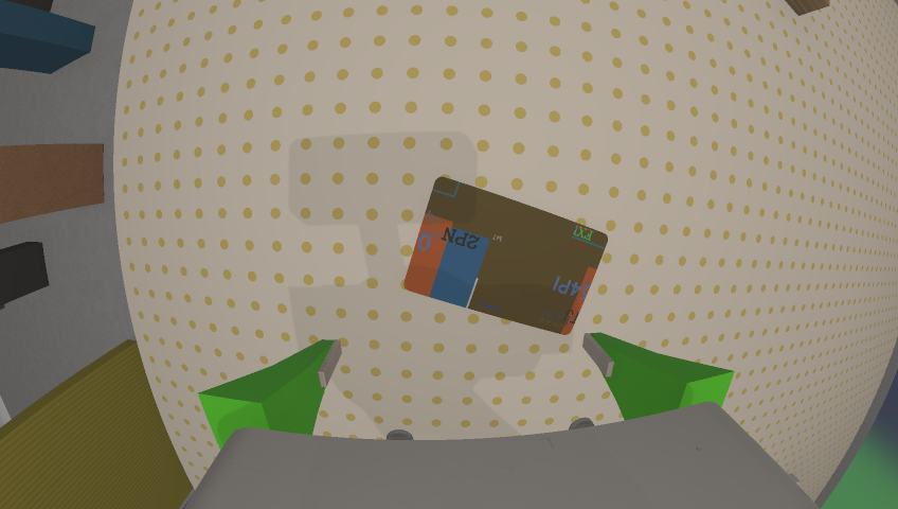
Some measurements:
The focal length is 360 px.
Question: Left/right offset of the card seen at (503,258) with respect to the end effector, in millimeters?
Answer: 21 to the right

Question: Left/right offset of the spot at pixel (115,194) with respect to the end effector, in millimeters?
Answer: 207 to the left

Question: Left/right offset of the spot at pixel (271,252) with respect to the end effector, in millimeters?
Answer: 90 to the left

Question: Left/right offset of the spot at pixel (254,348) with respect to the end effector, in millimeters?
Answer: 110 to the left

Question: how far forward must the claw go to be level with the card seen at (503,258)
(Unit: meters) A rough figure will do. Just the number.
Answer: 0.04

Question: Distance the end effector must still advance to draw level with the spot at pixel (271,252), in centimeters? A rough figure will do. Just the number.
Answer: 5

